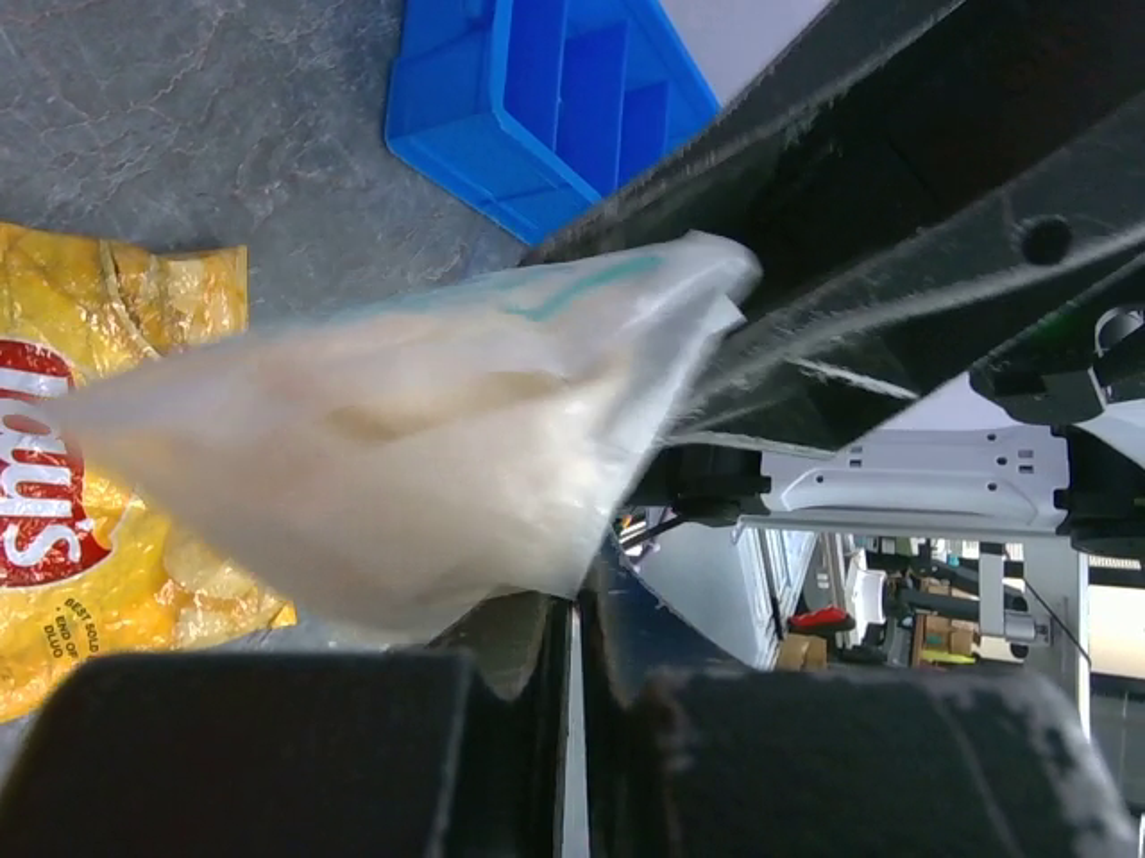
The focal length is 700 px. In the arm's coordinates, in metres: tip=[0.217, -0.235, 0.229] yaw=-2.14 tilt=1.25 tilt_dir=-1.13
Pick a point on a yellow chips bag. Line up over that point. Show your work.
Yellow chips bag: pixel (101, 576)
Going straight down, the gripper lands at: (99, 506)
Error right in the picture ≈ 0.000 m
Error up in the picture ≈ -0.026 m
Picture right, in the arm's axes = (cos(yaw), sin(yaw)) = (cos(-2.14), sin(-2.14)) = (-0.539, -0.842)
Picture up, in the arm's axes = (-sin(yaw), cos(yaw)) = (0.842, -0.539)
Move = error right × picture right + error up × picture up = 0.000 × (-0.539, -0.842) + (-0.026) × (0.842, -0.539) = (-0.022, 0.014) m
New position = tip + move = (0.217, -0.235) + (-0.022, 0.014) = (0.195, -0.221) m
Distance to move = √((-0.022)² + 0.014²) = 0.026 m
Lined up to begin with (within 0.02 m)? 0.026 ≥ 0.02, so no
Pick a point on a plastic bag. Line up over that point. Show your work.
Plastic bag: pixel (426, 454)
Going straight down, the gripper lands at: (99, 506)
Error right in the picture ≈ -0.054 m (as if seen from straight overhead; perspective puts the point's pixel right of the landing spot)
Error up in the picture ≈ 0.013 m
Picture right, in the arm's axes = (cos(yaw), sin(yaw)) = (cos(-2.14), sin(-2.14)) = (-0.539, -0.842)
Picture up, in the arm's axes = (-sin(yaw), cos(yaw)) = (0.842, -0.539)
Move = error right × picture right + error up × picture up = -0.054 × (-0.539, -0.842) + 0.013 × (0.842, -0.539) = (0.040, 0.038) m
New position = tip + move = (0.217, -0.235) + (0.040, 0.038) = (0.257, -0.197) m
Distance to move = √(0.040² + 0.038²) = 0.055 m
Lined up to begin with (within 0.02 m)? 0.055 ≥ 0.02, so no
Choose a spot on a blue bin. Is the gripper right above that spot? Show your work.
Blue bin: pixel (530, 106)
Going straight down, the gripper lands at: (99, 506)
Error right in the picture ≈ 0.230 m
Error up in the picture ≈ 0.253 m
Picture right, in the arm's axes = (cos(yaw), sin(yaw)) = (cos(-2.14), sin(-2.14)) = (-0.539, -0.842)
Picture up, in the arm's axes = (-sin(yaw), cos(yaw)) = (0.842, -0.539)
Move = error right × picture right + error up × picture up = 0.230 × (-0.539, -0.842) + 0.253 × (0.842, -0.539) = (0.089, -0.330) m
New position = tip + move = (0.217, -0.235) + (0.089, -0.330) = (0.306, -0.565) m
Distance to move = √(0.089² + (-0.330)²) = 0.342 m
Lined up (within 0.02 m)? 0.342 ≥ 0.02, so no
